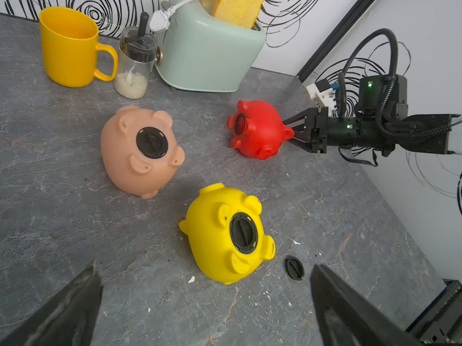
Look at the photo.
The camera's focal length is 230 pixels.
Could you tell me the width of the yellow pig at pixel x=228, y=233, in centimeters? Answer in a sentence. The yellow pig at pixel x=228, y=233 is roughly 10.0 centimeters across.
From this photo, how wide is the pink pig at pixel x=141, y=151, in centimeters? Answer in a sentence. The pink pig at pixel x=141, y=151 measures 11.0 centimeters across.
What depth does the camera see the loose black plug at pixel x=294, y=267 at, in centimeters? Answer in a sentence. From the viewpoint of this photo, the loose black plug at pixel x=294, y=267 is 39.0 centimeters away.
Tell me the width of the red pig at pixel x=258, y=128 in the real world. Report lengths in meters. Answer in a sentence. The red pig at pixel x=258, y=128 measures 0.115 meters across.
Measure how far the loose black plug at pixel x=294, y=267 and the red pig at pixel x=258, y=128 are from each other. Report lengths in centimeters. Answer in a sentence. The direct distance between the loose black plug at pixel x=294, y=267 and the red pig at pixel x=258, y=128 works out to 24.0 centimeters.
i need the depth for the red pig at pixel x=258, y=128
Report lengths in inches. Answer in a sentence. Along the camera's viewing axis, the red pig at pixel x=258, y=128 is 17.3 inches out.
